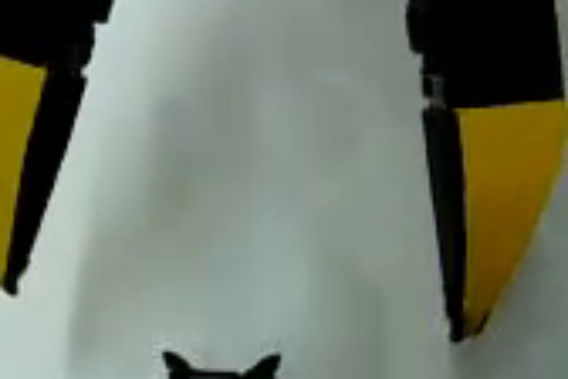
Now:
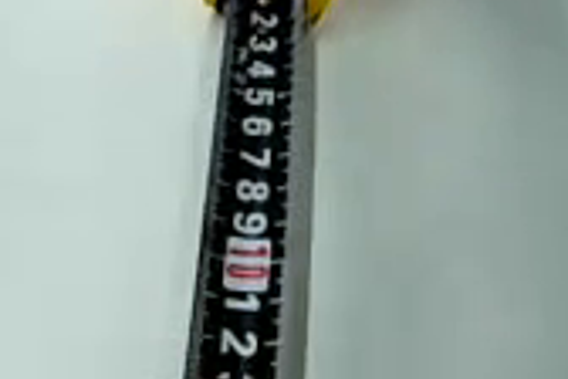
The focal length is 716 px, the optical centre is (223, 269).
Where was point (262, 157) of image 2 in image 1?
moved
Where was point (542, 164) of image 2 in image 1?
hidden
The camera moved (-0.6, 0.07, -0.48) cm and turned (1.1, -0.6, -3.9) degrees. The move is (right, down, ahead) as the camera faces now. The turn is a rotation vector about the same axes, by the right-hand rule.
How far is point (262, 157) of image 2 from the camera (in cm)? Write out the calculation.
Same point in image 1: it moved, so can't triangulate
Depth by eye ≈ 18.0 cm
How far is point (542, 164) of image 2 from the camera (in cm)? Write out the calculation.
Same point in image 1: hidden, so can't triangulate
Depth by eye ≈ 19.2 cm
